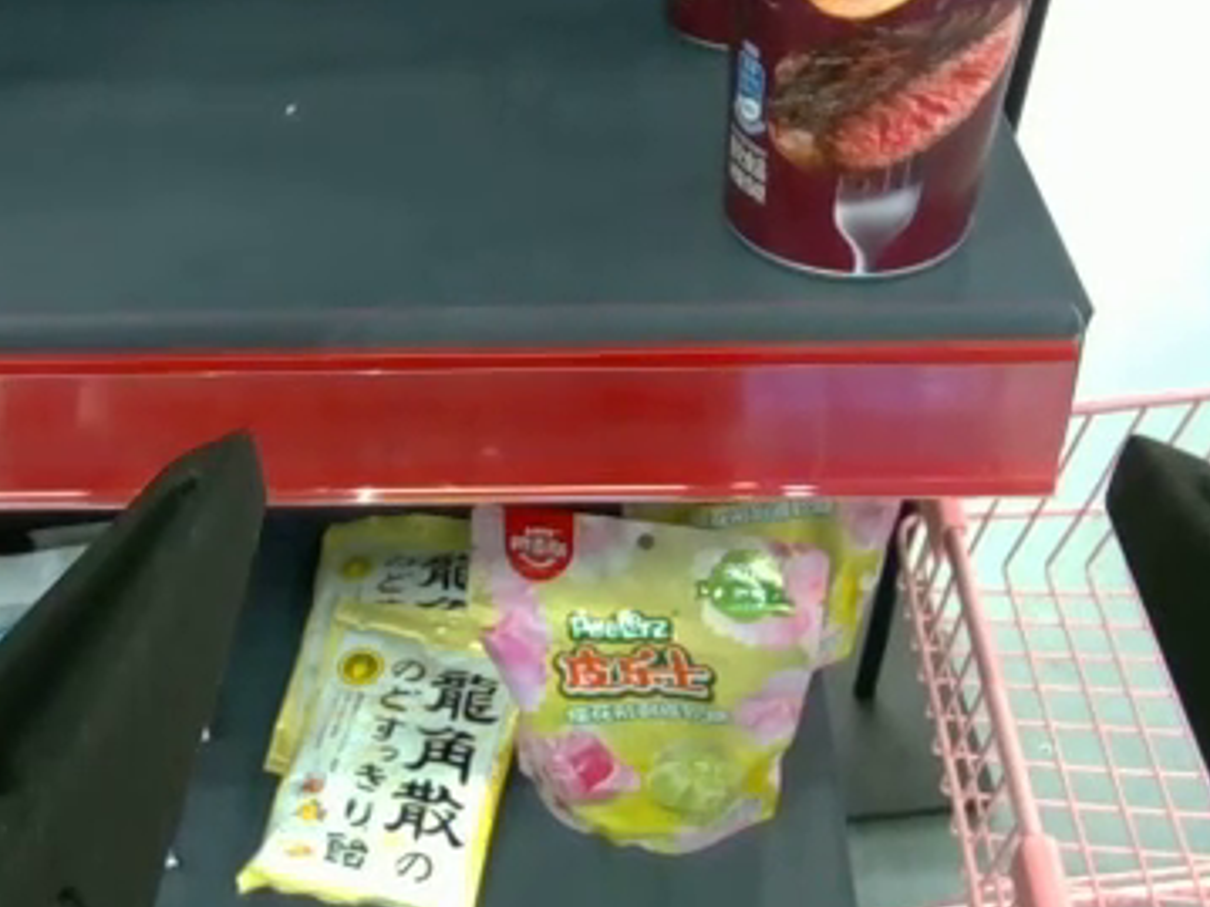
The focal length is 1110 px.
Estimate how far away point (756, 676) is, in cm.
52.1
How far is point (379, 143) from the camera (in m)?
0.334
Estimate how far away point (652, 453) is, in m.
0.277
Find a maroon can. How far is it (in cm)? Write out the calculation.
Location: (874, 72)
Endpoints: (728, 82), (1001, 91)
Span in pixels = √((1001 − 728)² + (91 − 82)²) = 273 px
True span ≈ 6.1 cm
Distance from the camera = focal length × true span / span in pixels = 1110 × 6.1 / 273 = 24.8 cm
